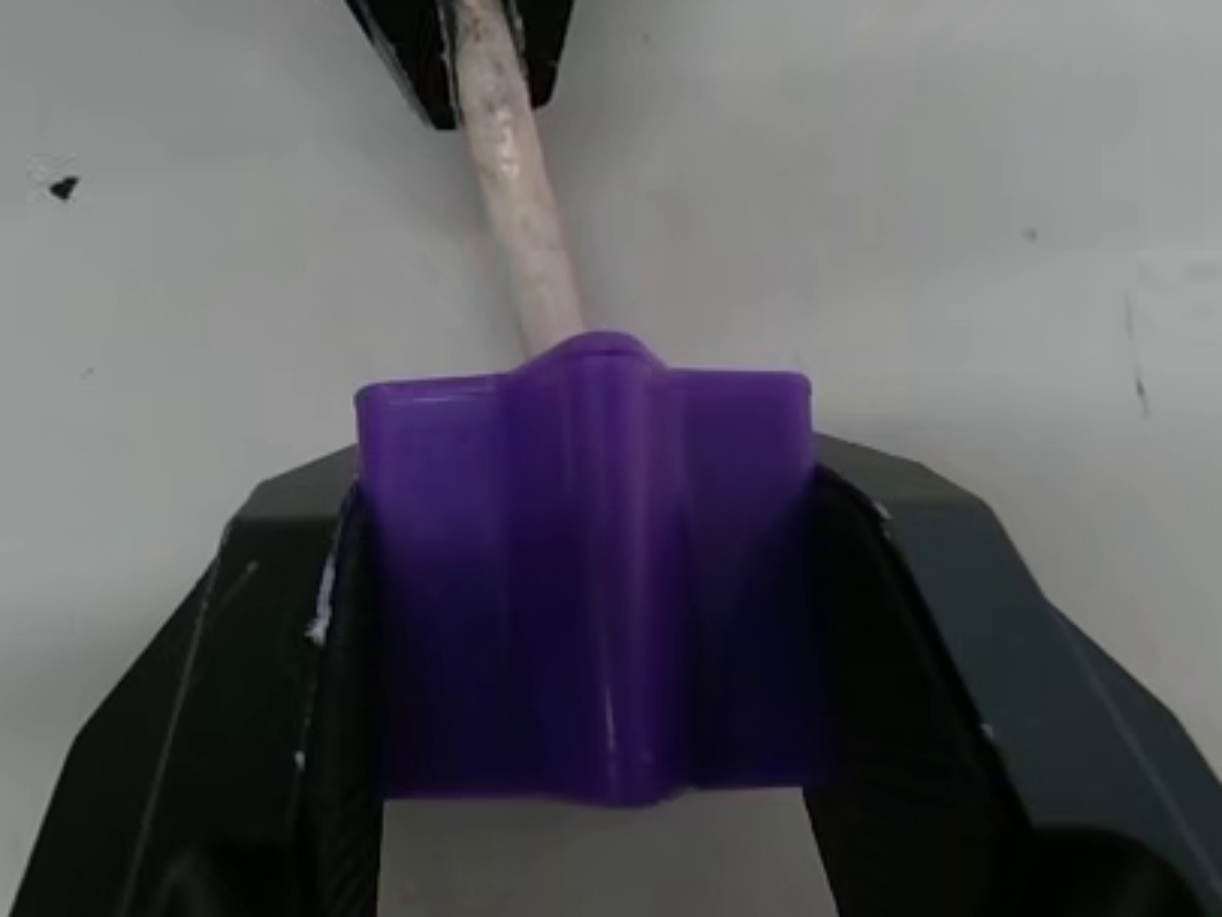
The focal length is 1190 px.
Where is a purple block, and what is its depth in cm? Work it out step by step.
Location: (586, 577)
Opposite edges: (578, 340), (615, 806)
Span in pixels = sqrt((615 - 578)**2 + (806 - 340)**2) = 467 px
Physical span ~ 2.9 cm
Depth = focal length * physical span / span in pixels = 1190 * 2.9 / 467 = 7.4 cm
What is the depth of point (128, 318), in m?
0.106
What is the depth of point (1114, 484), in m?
0.103
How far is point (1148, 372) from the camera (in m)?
0.107
